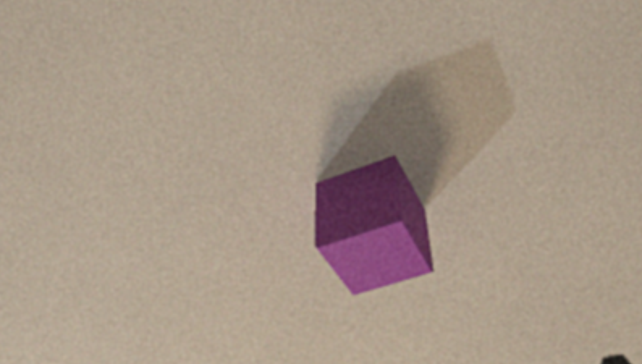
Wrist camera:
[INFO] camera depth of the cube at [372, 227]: 19.4 cm
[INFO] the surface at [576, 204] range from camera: 22.7 cm
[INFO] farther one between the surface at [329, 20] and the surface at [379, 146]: the surface at [379, 146]
